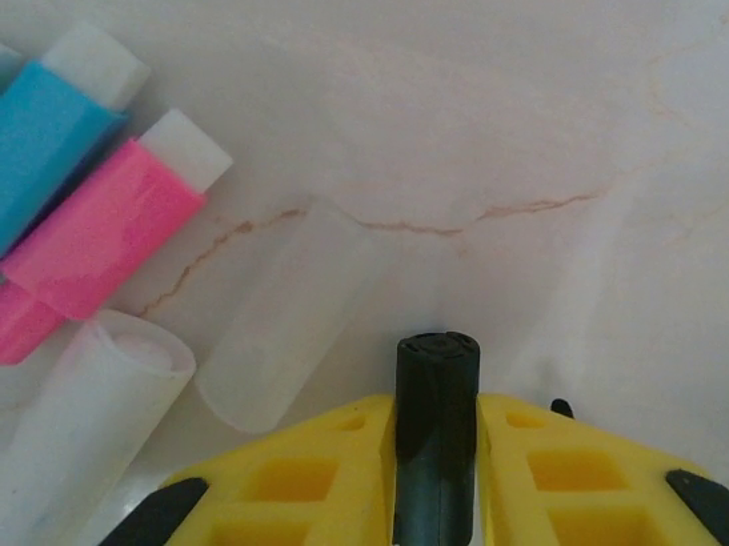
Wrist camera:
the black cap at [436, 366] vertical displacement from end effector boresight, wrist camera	up 0.5 inches
